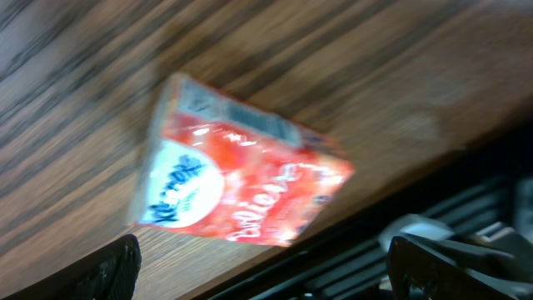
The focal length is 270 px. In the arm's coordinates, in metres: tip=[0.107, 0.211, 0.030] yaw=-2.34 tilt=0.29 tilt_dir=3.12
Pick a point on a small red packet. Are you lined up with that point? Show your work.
Small red packet: at (243, 175)
Going straight down, the gripper lands at: (257, 221)
Gap right in the picture ≈ -0.004 m
Gap up in the picture ≈ 0.023 m
Picture right, in the arm's axes = (cos(yaw), sin(yaw)) = (cos(-2.34), sin(-2.34)) = (-0.696, -0.718)
Picture up, in the arm's axes = (-sin(yaw), cos(yaw)) = (0.718, -0.696)
Move = gap right × picture right + gap up × picture up = -0.004 × (-0.696, -0.718) + 0.023 × (0.718, -0.696) = (0.019, -0.013) m
New position = tip + move = (0.107, 0.211) + (0.019, -0.013) = (0.126, 0.198) m
Distance to move = √(0.019² + (-0.013)²) = 0.023 m
Lined up (within 0.02 m)? 0.023 ≥ 0.02, so no
